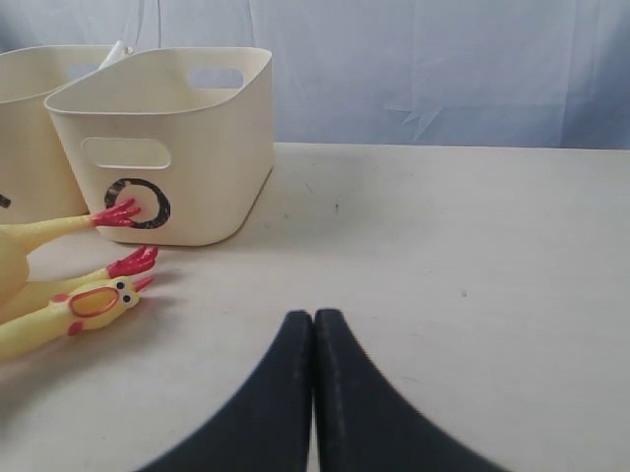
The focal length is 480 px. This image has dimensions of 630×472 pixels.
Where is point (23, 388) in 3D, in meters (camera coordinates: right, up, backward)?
(-0.203, -0.121, -0.342)

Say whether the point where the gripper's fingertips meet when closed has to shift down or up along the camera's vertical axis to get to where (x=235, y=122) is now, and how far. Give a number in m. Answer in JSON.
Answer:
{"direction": "up", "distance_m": 0.117}

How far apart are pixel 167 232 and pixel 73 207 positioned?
13.1cm

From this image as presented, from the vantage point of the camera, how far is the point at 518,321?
14.74 inches

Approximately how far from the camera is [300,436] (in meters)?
0.07

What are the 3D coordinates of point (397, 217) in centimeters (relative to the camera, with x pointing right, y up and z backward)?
(8.8, -0.2, -51.2)

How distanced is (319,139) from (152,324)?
50.7cm

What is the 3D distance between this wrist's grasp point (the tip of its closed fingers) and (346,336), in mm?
22

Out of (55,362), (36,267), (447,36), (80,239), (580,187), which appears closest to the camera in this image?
(55,362)

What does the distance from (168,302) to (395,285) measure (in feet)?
0.64

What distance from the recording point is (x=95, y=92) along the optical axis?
507 millimetres

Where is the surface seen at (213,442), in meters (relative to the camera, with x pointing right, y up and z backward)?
(-0.013, -0.030, -0.065)

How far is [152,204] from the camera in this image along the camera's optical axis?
45.0 cm

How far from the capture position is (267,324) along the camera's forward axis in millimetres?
383

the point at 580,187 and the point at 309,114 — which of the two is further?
the point at 309,114

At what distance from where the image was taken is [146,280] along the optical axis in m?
0.41

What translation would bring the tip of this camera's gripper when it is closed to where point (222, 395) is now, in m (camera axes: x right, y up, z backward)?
(-0.060, -0.090, -0.208)

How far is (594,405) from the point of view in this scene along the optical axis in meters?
0.31

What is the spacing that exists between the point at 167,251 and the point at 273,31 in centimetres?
42.6

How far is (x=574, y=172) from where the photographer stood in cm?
57.6

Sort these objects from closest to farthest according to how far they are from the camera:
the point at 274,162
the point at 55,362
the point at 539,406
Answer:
the point at 539,406
the point at 55,362
the point at 274,162

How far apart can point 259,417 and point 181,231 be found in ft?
1.35

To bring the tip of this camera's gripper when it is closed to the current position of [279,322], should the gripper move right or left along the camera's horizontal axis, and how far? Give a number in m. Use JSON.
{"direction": "left", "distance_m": 0.027}

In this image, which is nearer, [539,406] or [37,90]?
[539,406]

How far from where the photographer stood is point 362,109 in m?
0.78
